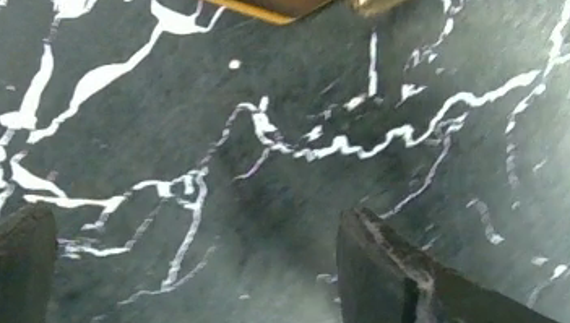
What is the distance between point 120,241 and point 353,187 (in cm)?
7.8

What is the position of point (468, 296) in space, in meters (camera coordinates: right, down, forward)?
(0.024, 0.018, 0.096)

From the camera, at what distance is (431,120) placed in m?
0.197

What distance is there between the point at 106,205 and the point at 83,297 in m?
0.033

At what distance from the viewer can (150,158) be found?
0.723 ft

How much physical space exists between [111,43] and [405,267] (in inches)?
5.74

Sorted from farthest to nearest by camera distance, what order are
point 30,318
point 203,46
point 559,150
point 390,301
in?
point 203,46 > point 559,150 > point 30,318 > point 390,301

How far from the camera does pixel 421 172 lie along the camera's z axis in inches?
7.83

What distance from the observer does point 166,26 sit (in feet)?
0.706

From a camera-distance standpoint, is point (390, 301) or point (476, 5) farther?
point (476, 5)

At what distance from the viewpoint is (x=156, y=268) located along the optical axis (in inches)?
8.78

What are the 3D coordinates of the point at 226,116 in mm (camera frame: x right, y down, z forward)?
(-18, -14, 212)

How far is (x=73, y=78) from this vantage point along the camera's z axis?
22.5 centimetres

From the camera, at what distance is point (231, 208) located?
0.704 feet

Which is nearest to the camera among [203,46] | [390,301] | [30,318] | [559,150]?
[390,301]

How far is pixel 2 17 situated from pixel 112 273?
0.095 metres

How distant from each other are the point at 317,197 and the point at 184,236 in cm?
4.5

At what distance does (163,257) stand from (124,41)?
0.070m

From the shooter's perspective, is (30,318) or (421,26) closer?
(30,318)

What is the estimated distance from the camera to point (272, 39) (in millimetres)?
207

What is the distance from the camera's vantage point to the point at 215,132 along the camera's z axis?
8.42 inches

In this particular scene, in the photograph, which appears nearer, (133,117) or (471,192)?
(471,192)

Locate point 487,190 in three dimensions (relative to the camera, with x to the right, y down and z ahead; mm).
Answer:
(54, 8, 195)
